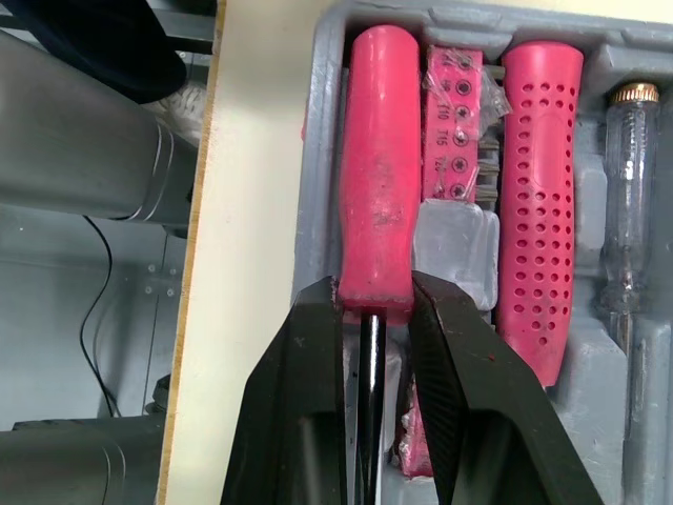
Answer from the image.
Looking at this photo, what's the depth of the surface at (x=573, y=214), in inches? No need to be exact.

approx. 5 in

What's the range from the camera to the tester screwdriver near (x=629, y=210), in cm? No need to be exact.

approx. 13 cm

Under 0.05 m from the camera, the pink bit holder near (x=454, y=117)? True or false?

false

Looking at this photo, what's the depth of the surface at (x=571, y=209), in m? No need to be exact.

approx. 0.12 m

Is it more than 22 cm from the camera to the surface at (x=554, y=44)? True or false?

false

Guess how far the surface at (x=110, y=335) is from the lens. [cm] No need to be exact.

approx. 82 cm

